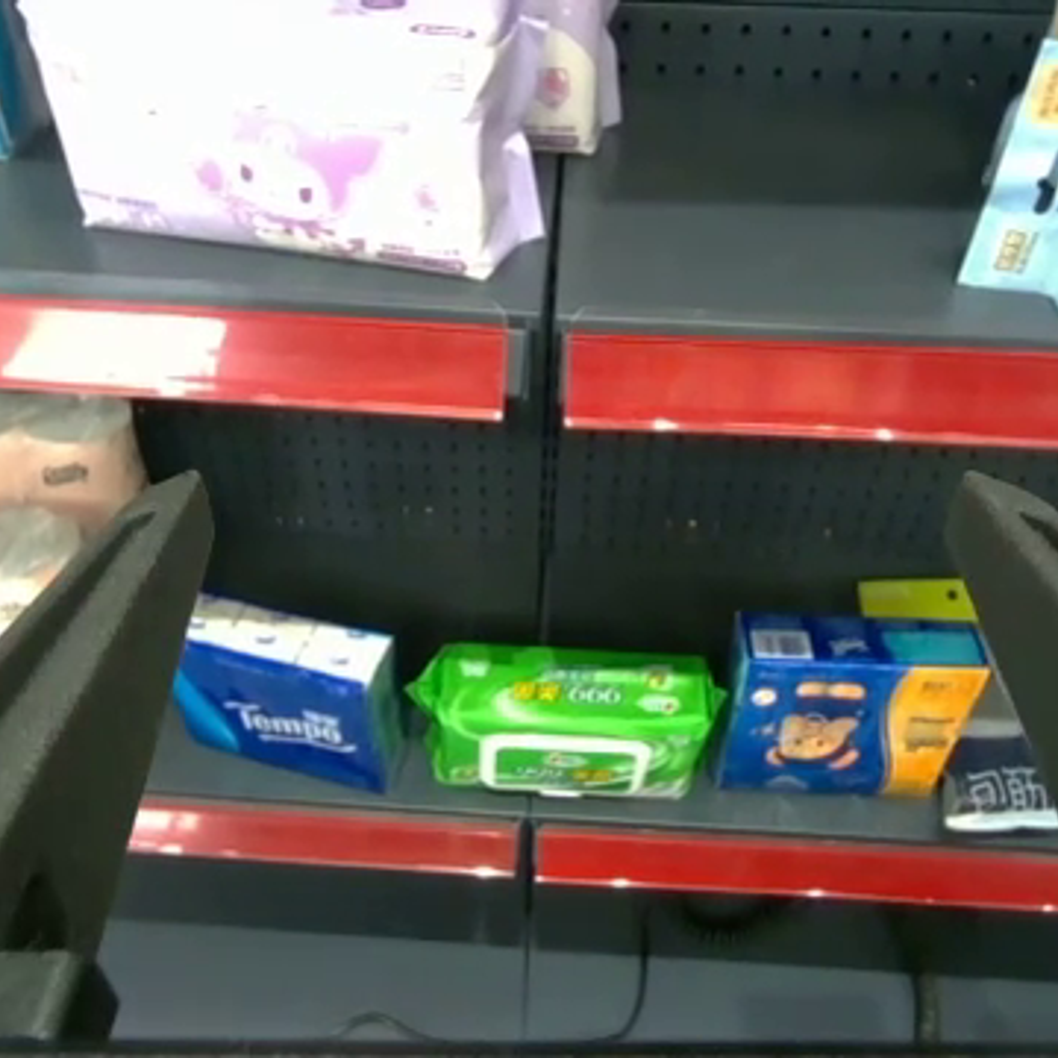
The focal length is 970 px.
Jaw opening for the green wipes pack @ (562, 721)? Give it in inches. 3.9
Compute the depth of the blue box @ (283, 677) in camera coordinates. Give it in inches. 23.3
